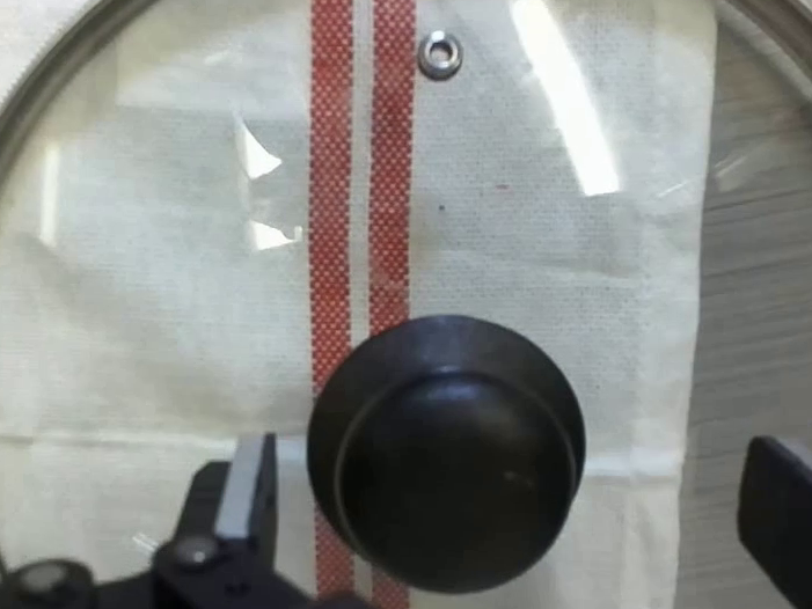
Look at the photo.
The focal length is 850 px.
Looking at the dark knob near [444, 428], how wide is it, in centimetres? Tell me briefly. To fit around the dark knob near [444, 428], the fingers should spread 5.3 centimetres.
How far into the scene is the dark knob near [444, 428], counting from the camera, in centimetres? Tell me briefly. The dark knob near [444, 428] has a depth from the camera of 15.6 centimetres.
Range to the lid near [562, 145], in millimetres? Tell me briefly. The distance from the camera to the lid near [562, 145] is 199 millimetres.
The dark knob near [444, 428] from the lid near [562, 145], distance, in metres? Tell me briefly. The distance from the dark knob near [444, 428] to the lid near [562, 145] is 0.084 metres.
